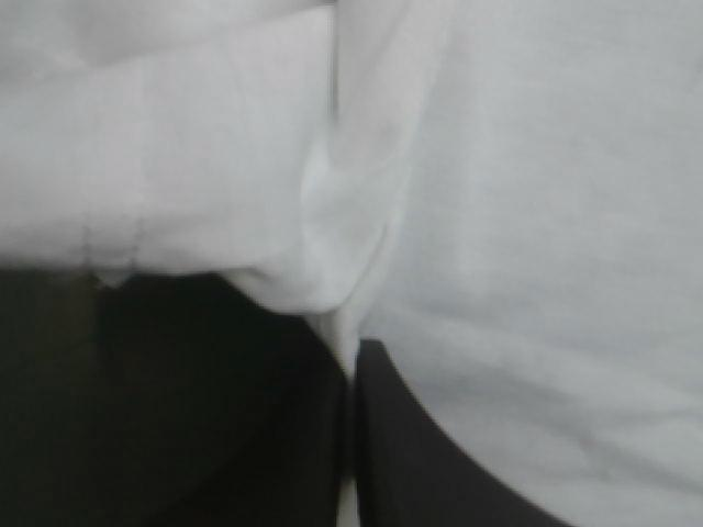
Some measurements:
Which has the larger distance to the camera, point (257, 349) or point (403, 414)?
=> The more distant is point (257, 349).
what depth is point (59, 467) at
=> Somewhere near 4.6 inches.
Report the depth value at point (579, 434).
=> 4.9 inches, roughly.
